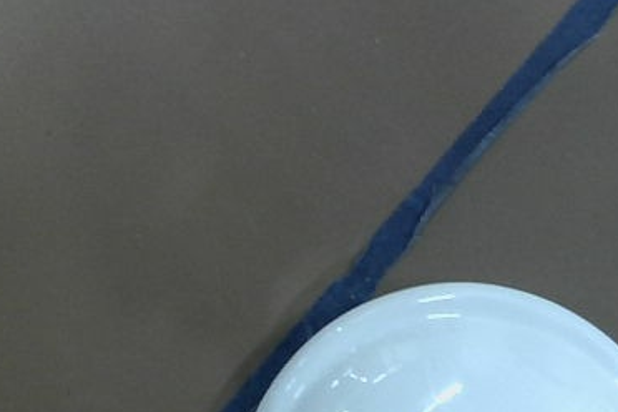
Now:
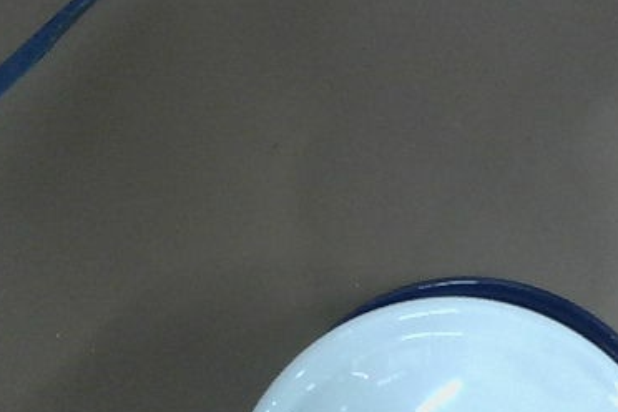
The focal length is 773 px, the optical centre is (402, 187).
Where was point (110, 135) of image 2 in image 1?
out of view
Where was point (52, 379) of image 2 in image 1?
out of view
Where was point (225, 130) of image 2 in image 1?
out of view
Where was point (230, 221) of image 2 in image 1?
out of view
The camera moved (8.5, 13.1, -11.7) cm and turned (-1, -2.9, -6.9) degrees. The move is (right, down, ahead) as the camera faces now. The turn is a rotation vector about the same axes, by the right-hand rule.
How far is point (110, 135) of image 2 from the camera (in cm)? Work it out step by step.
In image 1: out of view, so can't triangulate
Depth ≈ 30.6 cm
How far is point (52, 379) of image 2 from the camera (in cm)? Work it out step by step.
In image 1: out of view, so can't triangulate
Depth ≈ 30.3 cm
